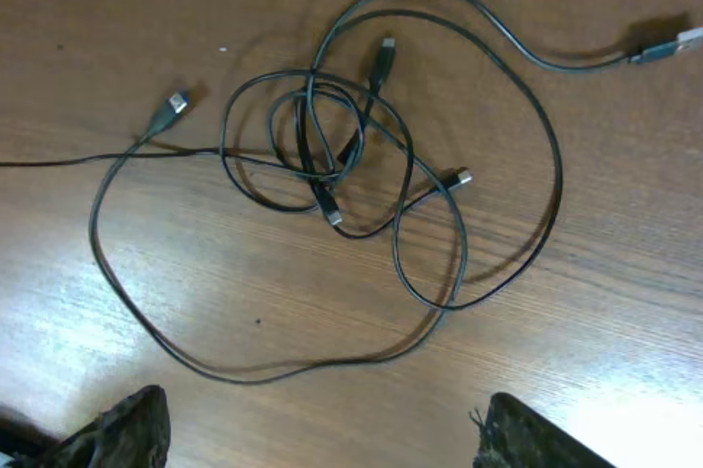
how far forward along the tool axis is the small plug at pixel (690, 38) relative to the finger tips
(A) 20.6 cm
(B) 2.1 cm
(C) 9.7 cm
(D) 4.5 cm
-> A
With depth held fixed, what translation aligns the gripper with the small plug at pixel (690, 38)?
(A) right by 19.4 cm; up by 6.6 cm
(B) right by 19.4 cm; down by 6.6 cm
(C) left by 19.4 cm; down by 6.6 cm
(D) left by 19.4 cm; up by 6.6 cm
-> A
